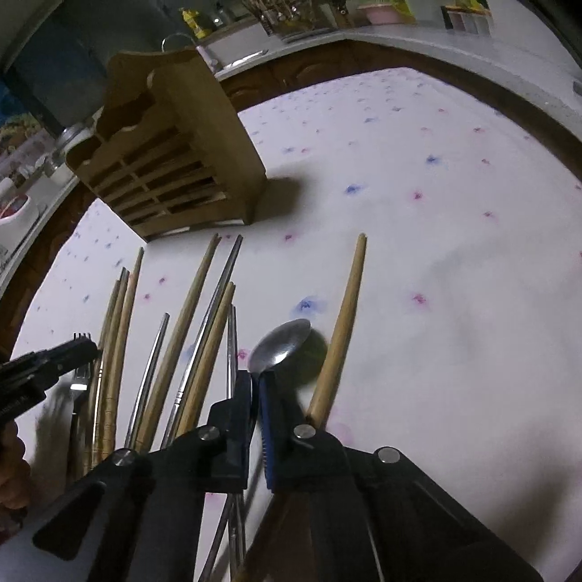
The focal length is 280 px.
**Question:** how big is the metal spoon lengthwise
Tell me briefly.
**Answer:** I make the metal spoon about 1.4 in.

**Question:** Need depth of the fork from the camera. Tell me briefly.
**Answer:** 7.8 in.

